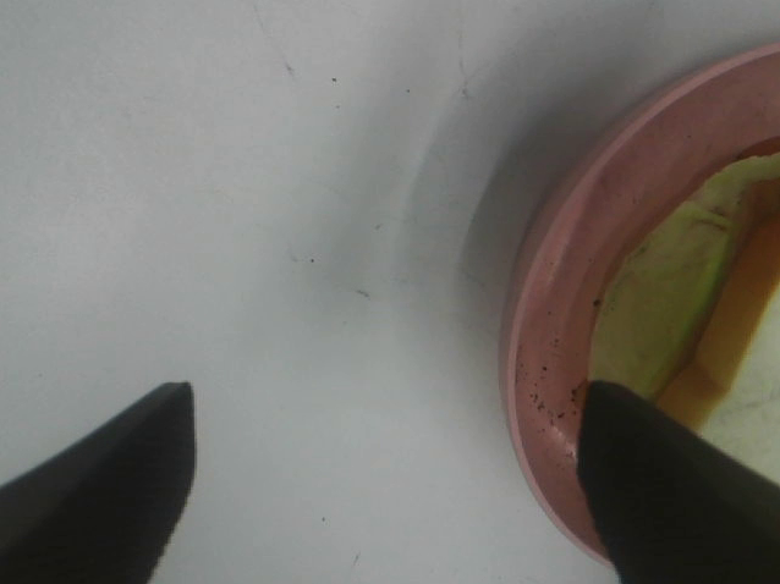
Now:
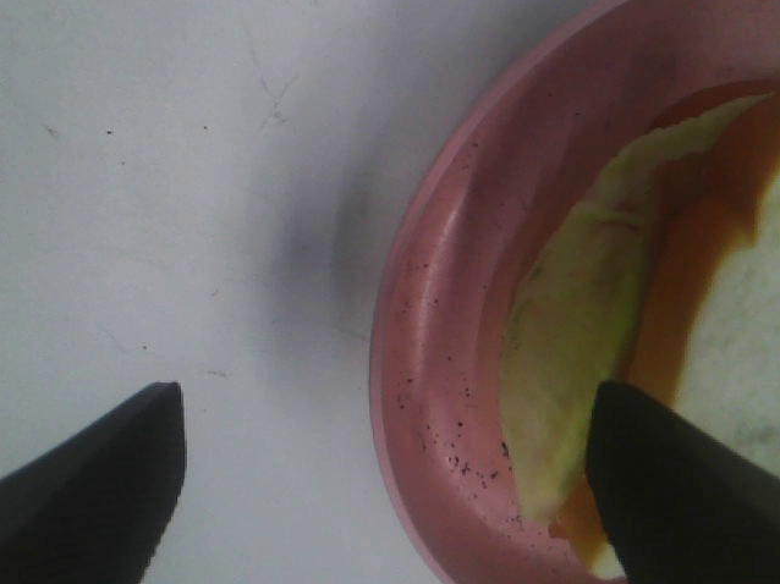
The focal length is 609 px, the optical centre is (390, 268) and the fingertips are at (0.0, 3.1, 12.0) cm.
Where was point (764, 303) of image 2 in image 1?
out of view
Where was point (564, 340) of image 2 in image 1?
[652, 307]
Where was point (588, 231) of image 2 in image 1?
[687, 225]
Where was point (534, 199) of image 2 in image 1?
[643, 196]
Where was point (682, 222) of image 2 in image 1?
[763, 225]
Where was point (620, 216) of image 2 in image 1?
[714, 217]
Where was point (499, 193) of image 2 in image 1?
[619, 187]
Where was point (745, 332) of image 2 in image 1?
out of view
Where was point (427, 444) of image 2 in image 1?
[518, 378]
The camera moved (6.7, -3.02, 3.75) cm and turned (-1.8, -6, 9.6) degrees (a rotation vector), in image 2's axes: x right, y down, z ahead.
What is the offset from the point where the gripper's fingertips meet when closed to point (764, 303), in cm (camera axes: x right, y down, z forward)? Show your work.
In image 1: out of view, so can't triangulate
Depth ≈ 14.0 cm
Right of the camera = (x − centre x) × depth ÷ focal length = (764 − 390) × 14.0 ÷ 609 = 8.6 cm
Down from the camera = (y − centre y) × depth ÷ focal length = (303 − 268) × 14.0 ÷ 609 = 0.8 cm
From the fingertips = (right, down, depth) − fingertips = (8.6, 0.8, 14.0) − (0.0, 3.1, 12.0) = (8.6, -2.3, 2.0) cm
Between the fingers? no
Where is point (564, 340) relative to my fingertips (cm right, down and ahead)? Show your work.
In image 1: (652, 307)
Lens distortion: small
Corrected for the turn = (652, 307) rotated by (1.8, 6, -9.6) degrees = (732, 237)
Parallax in x = 732 − 564 = 168 px
Pixels from centre = 732 − 390 = 342 px
Depth = (focal length × move right − pixels from centre × move ahead) ÷ parallax = (609 × 6.7 − 342 × 3.75) ÷ 168 = (4080.3 − 1282.5) ÷ 168 = 2797.8 ÷ 168 = 16.7 cm
Right of the camera = (x − centre x) × depth ÷ focal length = (564 − 390) × 16.7 ÷ 609 = 4.8 cm
Down from the camera = (y − centre y) × depth ÷ focal length = (340 − 268) × 16.7 ÷ 609 = 2.0 cm
From the fingertips = (right, down, depth) − fingertips = (4.8, 2.0, 16.7) − (0.0, 3.1, 12.0) = (4.8, -1.1, 4.7) cm
Between the fingers? no
